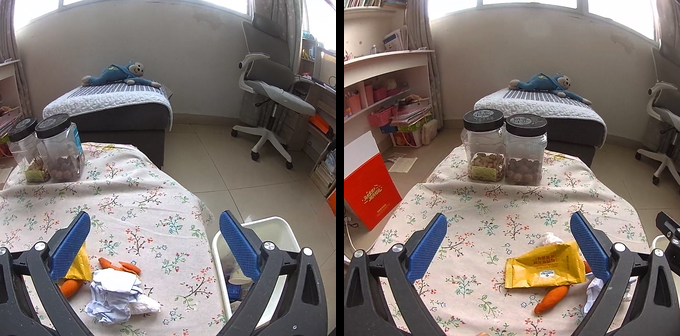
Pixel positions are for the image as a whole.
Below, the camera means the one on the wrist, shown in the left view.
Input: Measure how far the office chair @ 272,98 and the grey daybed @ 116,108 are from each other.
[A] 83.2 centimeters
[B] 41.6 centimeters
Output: [A] 83.2 centimeters
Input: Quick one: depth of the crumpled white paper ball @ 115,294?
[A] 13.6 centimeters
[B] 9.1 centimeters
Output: [A] 13.6 centimeters
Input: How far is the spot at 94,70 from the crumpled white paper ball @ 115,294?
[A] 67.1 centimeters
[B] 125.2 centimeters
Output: [B] 125.2 centimeters
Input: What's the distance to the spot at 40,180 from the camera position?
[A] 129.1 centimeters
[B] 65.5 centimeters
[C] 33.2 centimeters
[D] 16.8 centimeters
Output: [C] 33.2 centimeters
